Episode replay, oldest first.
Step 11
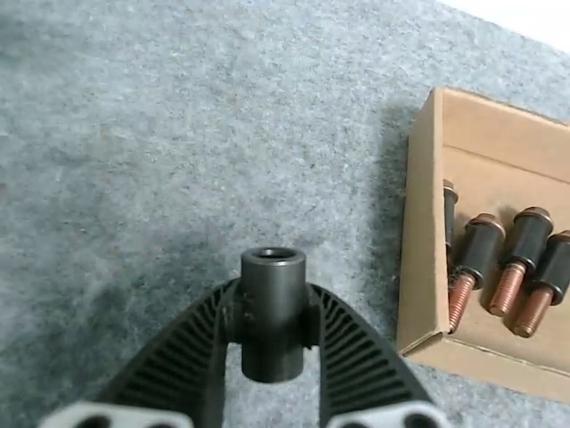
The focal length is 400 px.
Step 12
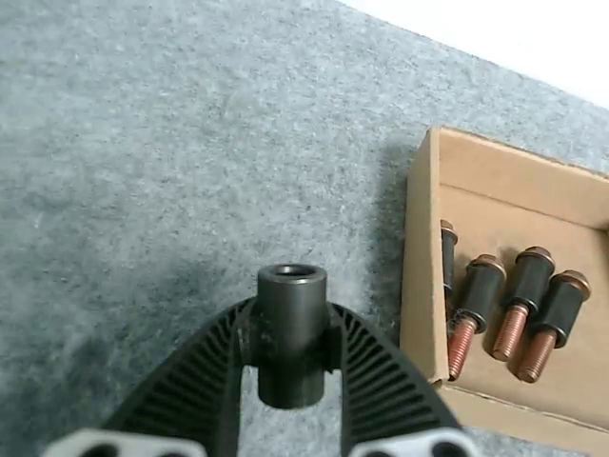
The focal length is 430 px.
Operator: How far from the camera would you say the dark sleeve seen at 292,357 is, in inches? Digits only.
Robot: 4.4
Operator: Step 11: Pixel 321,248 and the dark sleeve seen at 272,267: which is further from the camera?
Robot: pixel 321,248
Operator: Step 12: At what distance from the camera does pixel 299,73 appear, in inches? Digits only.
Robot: 12.3
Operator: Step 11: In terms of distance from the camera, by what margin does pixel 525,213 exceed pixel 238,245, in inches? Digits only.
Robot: 1.4
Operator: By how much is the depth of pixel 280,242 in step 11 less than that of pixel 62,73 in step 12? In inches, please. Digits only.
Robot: 2.1
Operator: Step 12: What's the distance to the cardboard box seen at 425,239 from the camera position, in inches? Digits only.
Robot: 8.0
